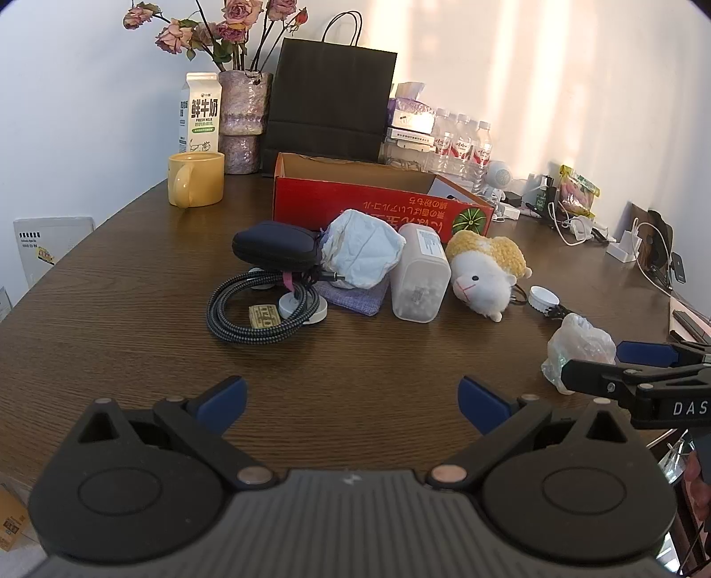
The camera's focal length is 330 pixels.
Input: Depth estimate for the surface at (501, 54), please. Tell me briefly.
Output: Looks like 675 millimetres.
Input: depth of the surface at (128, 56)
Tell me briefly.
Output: About 545 millimetres.
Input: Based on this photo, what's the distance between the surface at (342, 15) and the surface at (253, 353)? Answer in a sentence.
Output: It's about 786 millimetres.
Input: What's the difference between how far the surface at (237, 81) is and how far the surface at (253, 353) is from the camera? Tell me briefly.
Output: 328 millimetres farther.
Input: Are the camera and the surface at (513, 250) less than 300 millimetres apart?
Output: No.
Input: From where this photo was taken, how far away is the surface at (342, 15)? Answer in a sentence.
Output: The surface at (342, 15) sits about 574 millimetres away.
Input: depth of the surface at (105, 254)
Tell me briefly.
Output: Approximately 310 millimetres.
